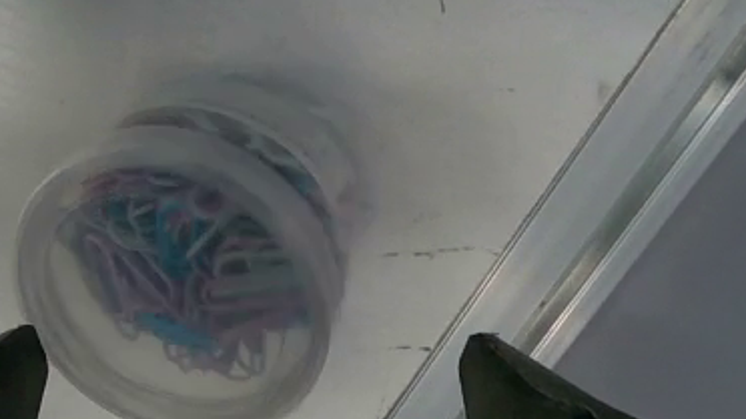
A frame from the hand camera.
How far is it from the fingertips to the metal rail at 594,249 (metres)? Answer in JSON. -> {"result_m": 0.128}
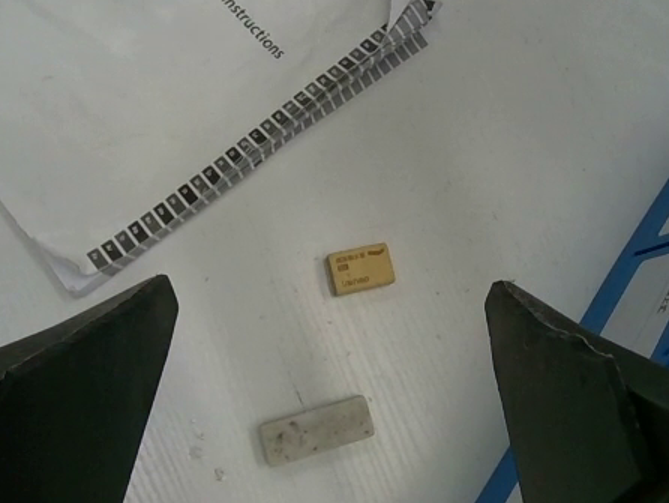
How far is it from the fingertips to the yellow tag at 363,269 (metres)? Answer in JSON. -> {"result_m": 0.161}
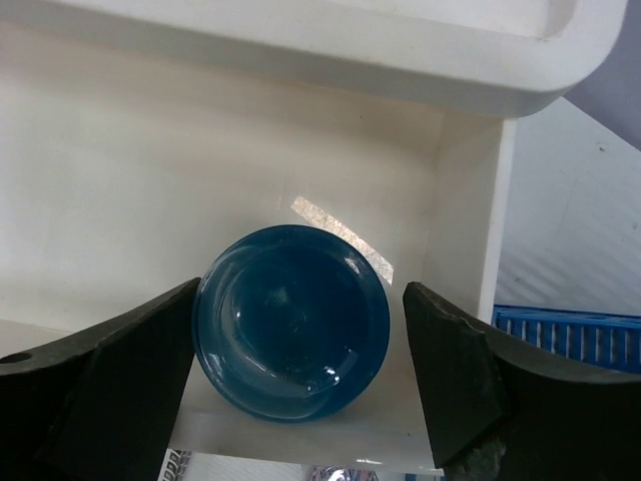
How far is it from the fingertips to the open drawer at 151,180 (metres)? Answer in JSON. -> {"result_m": 0.102}
